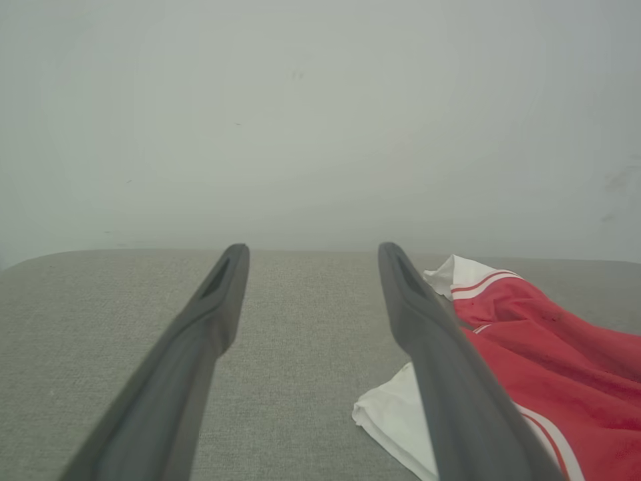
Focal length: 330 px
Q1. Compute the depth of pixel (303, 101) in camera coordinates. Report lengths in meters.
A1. 0.576 m.

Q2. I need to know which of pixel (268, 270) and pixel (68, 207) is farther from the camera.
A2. Pixel (68, 207).

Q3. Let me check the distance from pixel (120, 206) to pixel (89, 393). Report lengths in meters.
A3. 0.475 m.

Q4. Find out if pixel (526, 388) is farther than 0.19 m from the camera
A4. Yes.

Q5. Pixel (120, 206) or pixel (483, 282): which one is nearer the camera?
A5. Pixel (483, 282).

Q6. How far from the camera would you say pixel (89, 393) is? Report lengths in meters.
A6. 0.250 m.

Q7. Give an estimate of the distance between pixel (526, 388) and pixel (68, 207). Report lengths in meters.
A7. 0.771 m.

